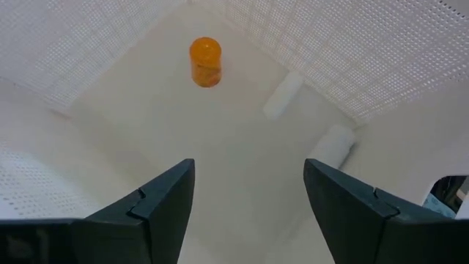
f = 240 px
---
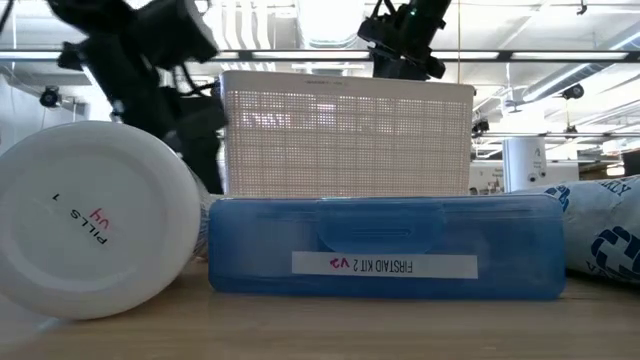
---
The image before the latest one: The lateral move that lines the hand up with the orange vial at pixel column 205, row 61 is 44 mm to the left.
